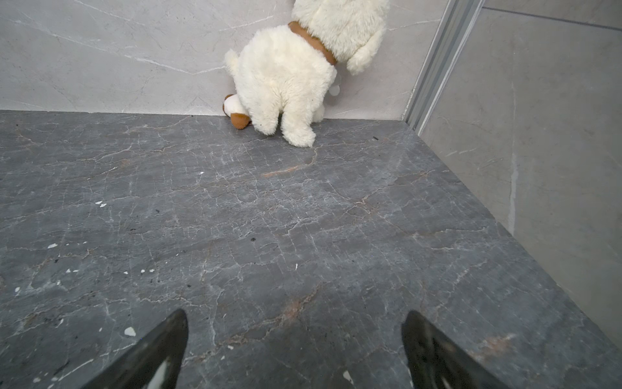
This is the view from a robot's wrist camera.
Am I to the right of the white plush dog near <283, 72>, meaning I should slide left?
yes
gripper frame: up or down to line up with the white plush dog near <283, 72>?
up
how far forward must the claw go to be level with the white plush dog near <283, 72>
26.6 cm
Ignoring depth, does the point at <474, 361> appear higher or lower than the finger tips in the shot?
lower
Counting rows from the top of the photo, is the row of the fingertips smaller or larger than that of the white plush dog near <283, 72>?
larger
